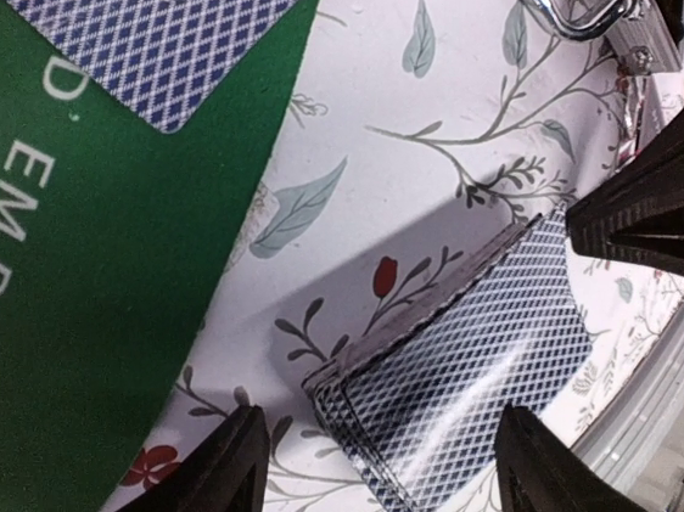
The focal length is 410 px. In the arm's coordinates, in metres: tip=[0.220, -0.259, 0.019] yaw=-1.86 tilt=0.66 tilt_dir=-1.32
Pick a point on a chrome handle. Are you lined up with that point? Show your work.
Chrome handle: at (620, 4)
Spot straight below the gripper: (374, 420)
Offset right in the image ≈ 0.108 m
Offset up in the image ≈ 0.129 m
Image right, in the arm's axes = (cos(yaw), sin(yaw)) = (cos(-1.86), sin(-1.86)) = (-0.285, -0.958)
Image up, in the arm's axes = (-sin(yaw), cos(yaw)) = (0.958, -0.285)
Move = offset right × image right + offset up × image up = 0.108 × (-0.285, -0.958) + 0.129 × (0.958, -0.285) = (0.093, -0.140) m
Goal = tip + move = (0.220, -0.259) + (0.093, -0.140) = (0.313, -0.399) m
Distance to move = √(0.093² + (-0.140)²) = 0.168 m
Lined up (within 0.02 m)? 0.168 ≥ 0.02, so no
